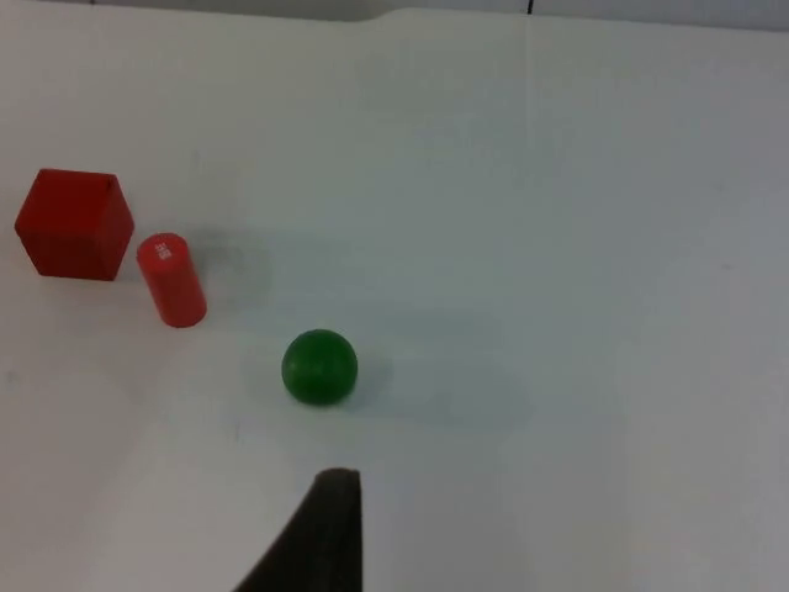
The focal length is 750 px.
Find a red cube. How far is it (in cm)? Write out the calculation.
Pixel: (75, 225)
Edges: (70, 276), (79, 172)
Size in the image = √((79 − 70)² + (276 − 172)²) = 104 px
Physical size ≈ 6.6 cm
Depth = focal length × physical size / size in the image = 750 × 6.6 / 104 = 47.6 cm
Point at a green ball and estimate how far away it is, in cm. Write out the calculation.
Pixel: (318, 363)
Edges: (319, 329), (319, 405)
Size in the image = 405 − 329 = 76 px
Physical size ≈ 4.3 cm
Depth = focal length × physical size / size in the image = 750 × 4.3 / 76 = 42.4 cm
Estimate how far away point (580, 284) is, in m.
0.497
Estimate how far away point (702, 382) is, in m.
0.456
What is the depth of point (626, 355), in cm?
46.6
